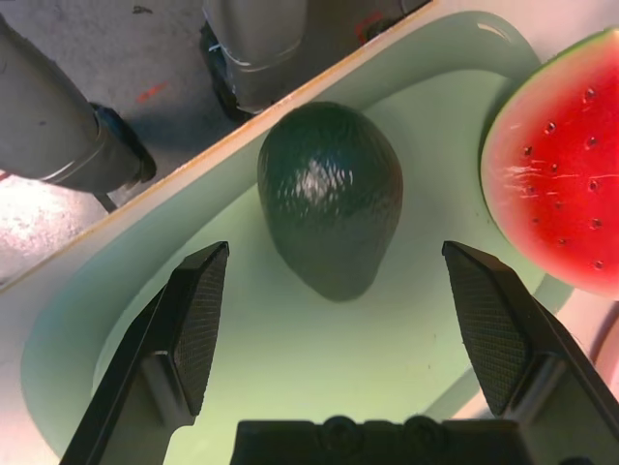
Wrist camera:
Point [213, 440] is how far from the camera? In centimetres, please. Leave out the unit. 19.5
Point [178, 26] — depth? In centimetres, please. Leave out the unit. 79.4
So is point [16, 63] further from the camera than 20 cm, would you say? yes
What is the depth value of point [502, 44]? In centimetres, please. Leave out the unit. 20.3
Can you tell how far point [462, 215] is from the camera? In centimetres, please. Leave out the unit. 21.7
